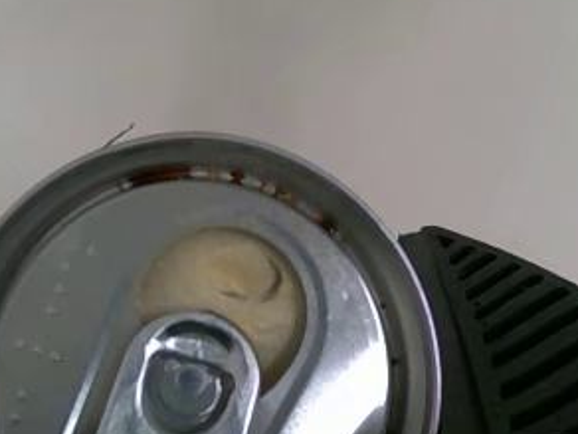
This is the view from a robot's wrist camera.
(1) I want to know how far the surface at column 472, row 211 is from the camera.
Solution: 28.7cm
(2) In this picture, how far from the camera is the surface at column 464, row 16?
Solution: 29.8cm
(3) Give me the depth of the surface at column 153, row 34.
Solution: 30.3cm
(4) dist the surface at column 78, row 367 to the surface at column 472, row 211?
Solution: 21.5cm
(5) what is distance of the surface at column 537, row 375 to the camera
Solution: 9.2cm
